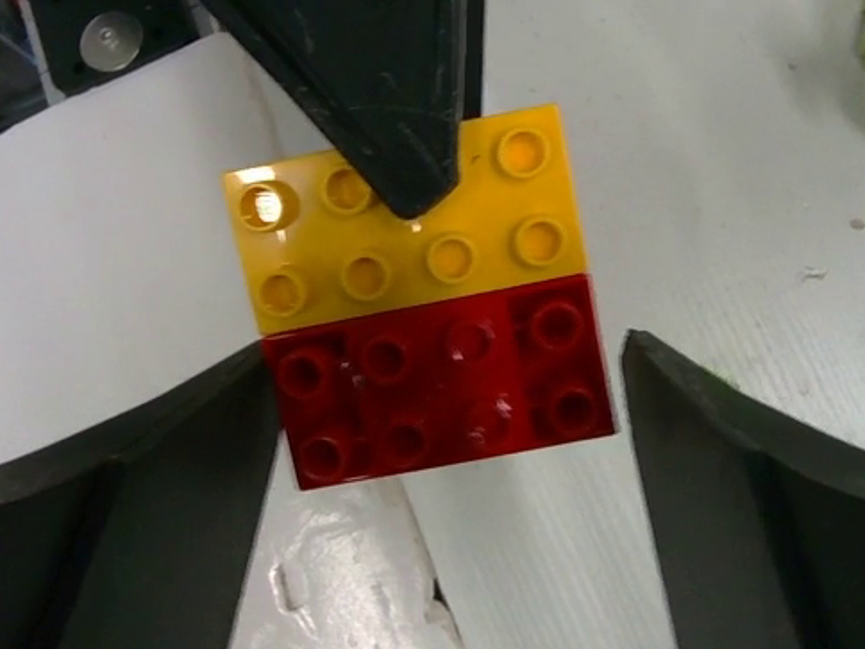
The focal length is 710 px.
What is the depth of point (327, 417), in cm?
13.5
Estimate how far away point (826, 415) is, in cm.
26.5
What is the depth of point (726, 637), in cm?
8.9
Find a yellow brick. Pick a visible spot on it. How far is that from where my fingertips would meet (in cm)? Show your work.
Where the fingertips would meet: at (454, 350), depth ≈ 14.9 cm
Yellow brick: at (326, 252), depth ≈ 13.1 cm
Forward = object depth - fingertip depth = 13.1 - 14.9 = -1.8 cm
Right of the fingertips ≈ -2.3 cm
Down from the fingertips ≈ -2.0 cm
Total distance = sqrt(forward^2 + right^2 + down^2) = sqrt((-1.8)^2 + (-2.3)^2 + (-2.0)^2) = 3.5 cm
